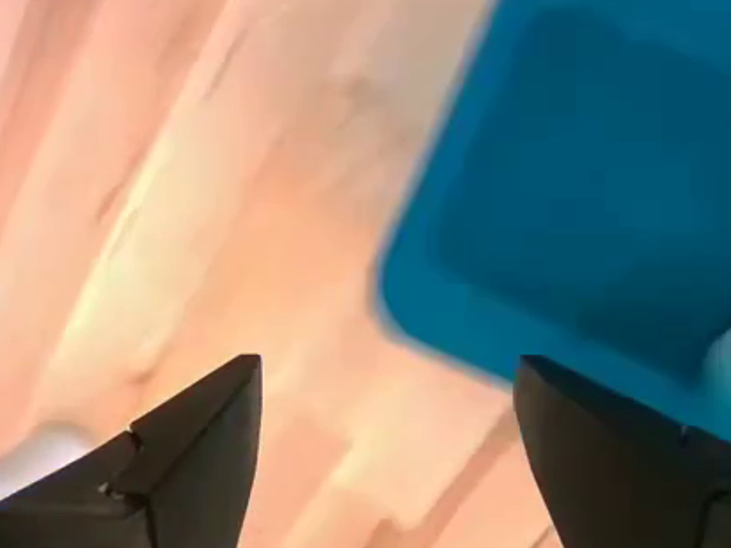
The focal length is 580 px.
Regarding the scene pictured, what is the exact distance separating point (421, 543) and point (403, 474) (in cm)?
3.4

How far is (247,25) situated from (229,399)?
177mm

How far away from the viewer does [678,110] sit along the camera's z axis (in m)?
0.20

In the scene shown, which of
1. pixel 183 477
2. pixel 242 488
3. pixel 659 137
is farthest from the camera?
pixel 659 137

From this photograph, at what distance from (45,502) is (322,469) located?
0.20m

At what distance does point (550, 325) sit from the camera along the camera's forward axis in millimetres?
224

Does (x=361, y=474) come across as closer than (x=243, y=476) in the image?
No

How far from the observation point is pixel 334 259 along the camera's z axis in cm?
23.0

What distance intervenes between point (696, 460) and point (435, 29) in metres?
0.18

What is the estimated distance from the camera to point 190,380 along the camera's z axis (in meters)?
0.25

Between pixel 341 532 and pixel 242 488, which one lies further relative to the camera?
pixel 341 532

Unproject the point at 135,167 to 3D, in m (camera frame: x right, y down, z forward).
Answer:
(-0.094, -0.043, 0.234)

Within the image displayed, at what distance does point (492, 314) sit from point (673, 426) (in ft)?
0.49

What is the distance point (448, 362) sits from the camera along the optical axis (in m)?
0.23

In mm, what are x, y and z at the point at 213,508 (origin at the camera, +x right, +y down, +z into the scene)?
(-20, 31, 74)

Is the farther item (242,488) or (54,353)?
(54,353)

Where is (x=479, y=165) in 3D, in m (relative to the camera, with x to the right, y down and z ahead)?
(0.042, -0.040, 0.216)

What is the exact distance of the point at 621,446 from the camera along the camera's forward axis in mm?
75

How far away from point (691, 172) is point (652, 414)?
0.16 meters

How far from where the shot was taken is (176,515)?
0.06 m

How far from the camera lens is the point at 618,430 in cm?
7.6

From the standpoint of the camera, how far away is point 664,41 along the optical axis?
0.20 metres

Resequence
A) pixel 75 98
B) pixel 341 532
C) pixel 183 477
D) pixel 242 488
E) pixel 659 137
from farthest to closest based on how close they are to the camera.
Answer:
pixel 341 532 → pixel 75 98 → pixel 659 137 → pixel 242 488 → pixel 183 477
